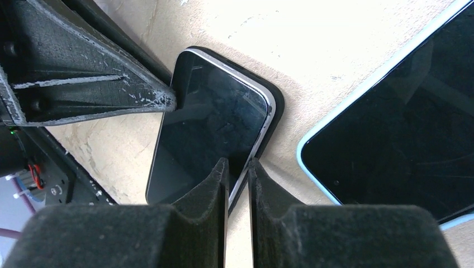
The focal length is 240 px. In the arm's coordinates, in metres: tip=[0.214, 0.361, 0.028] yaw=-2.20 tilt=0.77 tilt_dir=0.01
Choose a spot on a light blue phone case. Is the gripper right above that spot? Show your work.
Light blue phone case: pixel (368, 84)
Spot straight below the gripper: (238, 162)
Offset right in the picture ≈ 0.065 m
Offset up in the picture ≈ 0.050 m
Picture right, in the arm's axes = (cos(yaw), sin(yaw)) = (cos(-2.20), sin(-2.20)) = (-0.589, -0.808)
Picture up, in the arm's axes = (-sin(yaw), cos(yaw)) = (0.808, -0.589)
Move = offset right × picture right + offset up × picture up = 0.065 × (-0.589, -0.808) + 0.050 × (0.808, -0.589) = (0.002, -0.082) m
Goal = tip + move = (0.214, 0.361) + (0.002, -0.082) = (0.216, 0.279) m
Length of the move = √(0.002² + (-0.082)²) = 0.082 m
Lined up (within 0.02 m)? 0.082 ≥ 0.02, so no
